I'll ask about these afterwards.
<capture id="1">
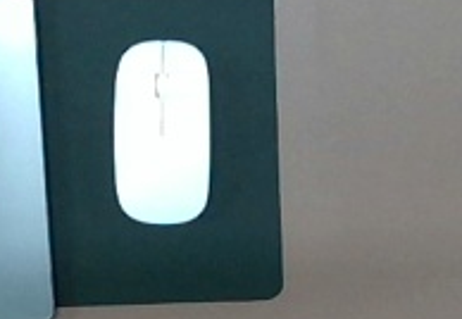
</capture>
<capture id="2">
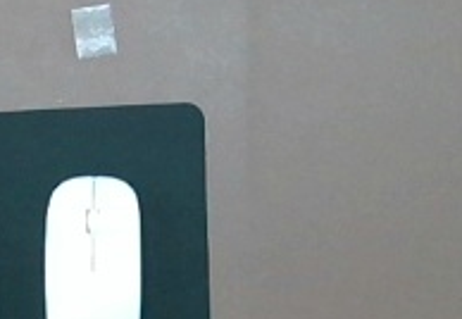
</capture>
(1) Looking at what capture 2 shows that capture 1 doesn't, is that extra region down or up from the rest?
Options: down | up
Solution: up
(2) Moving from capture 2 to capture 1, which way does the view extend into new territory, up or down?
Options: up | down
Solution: down
